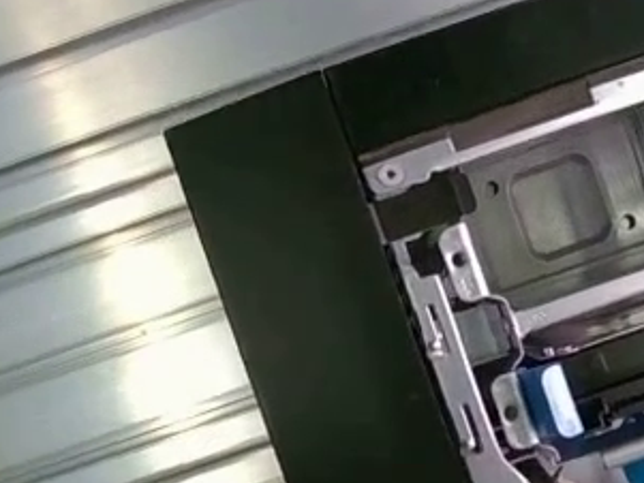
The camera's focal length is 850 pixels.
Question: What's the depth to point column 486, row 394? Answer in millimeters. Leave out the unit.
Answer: 187

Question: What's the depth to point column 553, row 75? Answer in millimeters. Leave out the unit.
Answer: 175

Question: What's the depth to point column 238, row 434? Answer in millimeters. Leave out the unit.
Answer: 350

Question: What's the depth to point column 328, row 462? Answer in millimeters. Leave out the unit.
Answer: 173

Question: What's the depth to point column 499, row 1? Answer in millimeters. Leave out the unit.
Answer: 355

